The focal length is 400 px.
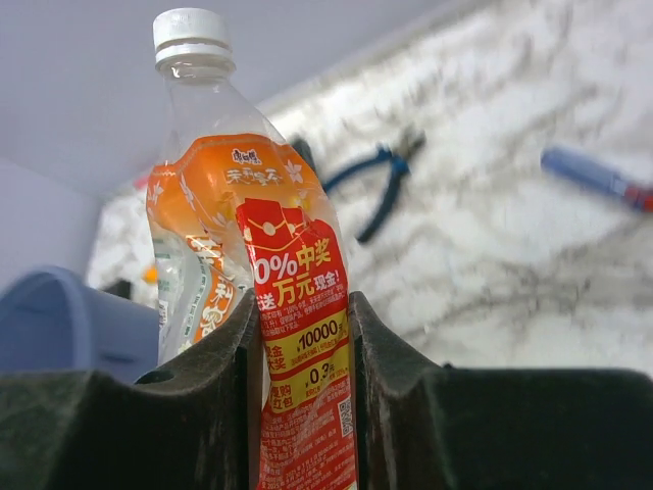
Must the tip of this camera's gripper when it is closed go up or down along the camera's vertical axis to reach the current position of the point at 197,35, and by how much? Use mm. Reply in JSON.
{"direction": "up", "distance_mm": 97}

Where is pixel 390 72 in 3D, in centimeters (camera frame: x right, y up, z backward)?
(8.5, 24.6, -56.0)

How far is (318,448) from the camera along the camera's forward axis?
129mm

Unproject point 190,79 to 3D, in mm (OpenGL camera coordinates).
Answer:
(-52, 64, -150)

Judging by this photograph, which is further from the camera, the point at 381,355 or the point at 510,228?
the point at 510,228

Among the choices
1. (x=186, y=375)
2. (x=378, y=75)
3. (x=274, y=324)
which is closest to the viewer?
(x=186, y=375)

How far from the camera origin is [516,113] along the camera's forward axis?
43.0cm

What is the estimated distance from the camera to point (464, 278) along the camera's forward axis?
0.40m

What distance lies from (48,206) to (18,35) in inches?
15.28

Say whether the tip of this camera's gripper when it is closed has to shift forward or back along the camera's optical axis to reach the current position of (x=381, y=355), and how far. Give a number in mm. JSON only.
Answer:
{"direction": "back", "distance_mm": 63}

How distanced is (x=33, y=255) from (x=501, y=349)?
88.9 centimetres

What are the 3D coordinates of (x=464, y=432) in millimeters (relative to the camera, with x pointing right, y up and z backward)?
(10, -14, -31)

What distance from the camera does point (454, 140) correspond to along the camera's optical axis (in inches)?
18.15

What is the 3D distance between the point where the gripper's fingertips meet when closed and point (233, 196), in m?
0.05

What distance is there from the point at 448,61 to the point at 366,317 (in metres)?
0.49

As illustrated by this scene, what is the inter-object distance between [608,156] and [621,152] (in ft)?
0.03

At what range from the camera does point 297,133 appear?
626 mm

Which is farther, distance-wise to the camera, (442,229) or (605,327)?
(442,229)

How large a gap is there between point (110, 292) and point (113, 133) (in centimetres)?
31.0

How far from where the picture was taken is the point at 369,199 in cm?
49.9

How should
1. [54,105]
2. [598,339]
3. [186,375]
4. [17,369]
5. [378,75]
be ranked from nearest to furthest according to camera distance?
1. [186,375]
2. [598,339]
3. [17,369]
4. [378,75]
5. [54,105]

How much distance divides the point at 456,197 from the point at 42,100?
2.367 ft

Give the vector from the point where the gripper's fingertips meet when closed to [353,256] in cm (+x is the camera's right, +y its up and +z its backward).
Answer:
(3.4, 0.9, -33.3)

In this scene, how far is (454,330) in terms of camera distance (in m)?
0.39

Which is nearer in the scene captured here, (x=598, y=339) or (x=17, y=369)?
(x=598, y=339)

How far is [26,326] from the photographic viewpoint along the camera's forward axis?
343 mm

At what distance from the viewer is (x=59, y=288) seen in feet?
1.08
